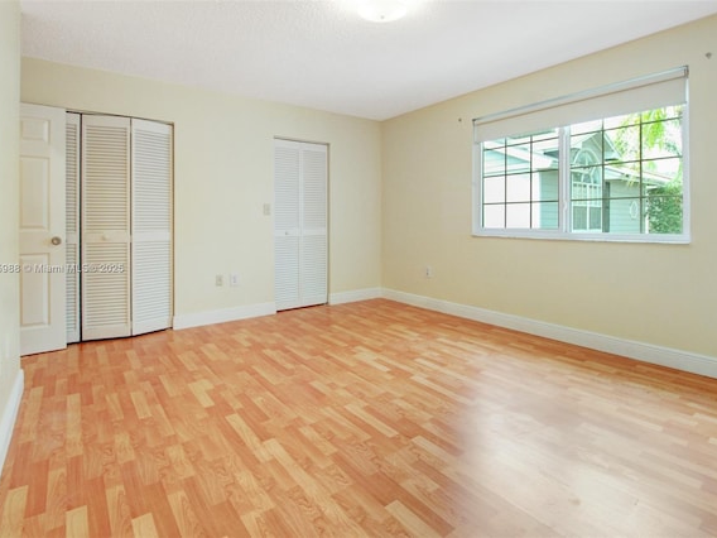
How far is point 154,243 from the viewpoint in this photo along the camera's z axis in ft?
13.6

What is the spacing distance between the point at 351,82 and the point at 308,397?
309cm

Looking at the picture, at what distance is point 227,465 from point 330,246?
149 inches

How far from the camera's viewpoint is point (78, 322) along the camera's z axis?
378cm

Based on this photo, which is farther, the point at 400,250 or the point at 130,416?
the point at 400,250

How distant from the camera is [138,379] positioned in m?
2.94

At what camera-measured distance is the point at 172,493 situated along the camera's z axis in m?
1.70

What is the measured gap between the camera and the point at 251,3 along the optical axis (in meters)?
2.68

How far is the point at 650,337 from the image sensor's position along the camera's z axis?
10.6 ft

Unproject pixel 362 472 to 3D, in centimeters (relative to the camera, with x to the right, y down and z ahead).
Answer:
(2, 89, 183)

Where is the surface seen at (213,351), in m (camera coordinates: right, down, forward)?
(-1.22, 0.70, 3.56)

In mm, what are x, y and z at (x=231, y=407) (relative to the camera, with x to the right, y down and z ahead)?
(-748, 817, 2489)

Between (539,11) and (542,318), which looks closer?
(539,11)

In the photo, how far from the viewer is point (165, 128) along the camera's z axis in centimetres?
420

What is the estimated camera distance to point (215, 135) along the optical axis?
14.7 feet

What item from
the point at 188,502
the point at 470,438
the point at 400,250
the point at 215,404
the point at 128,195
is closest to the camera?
the point at 188,502

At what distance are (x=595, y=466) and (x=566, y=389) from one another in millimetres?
918

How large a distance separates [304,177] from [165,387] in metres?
3.14

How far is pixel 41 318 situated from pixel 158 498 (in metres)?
2.62

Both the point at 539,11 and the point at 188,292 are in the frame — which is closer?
the point at 539,11

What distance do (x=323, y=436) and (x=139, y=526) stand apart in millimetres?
879

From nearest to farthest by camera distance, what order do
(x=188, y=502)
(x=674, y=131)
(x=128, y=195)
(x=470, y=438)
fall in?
1. (x=188, y=502)
2. (x=470, y=438)
3. (x=674, y=131)
4. (x=128, y=195)

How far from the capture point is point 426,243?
522cm
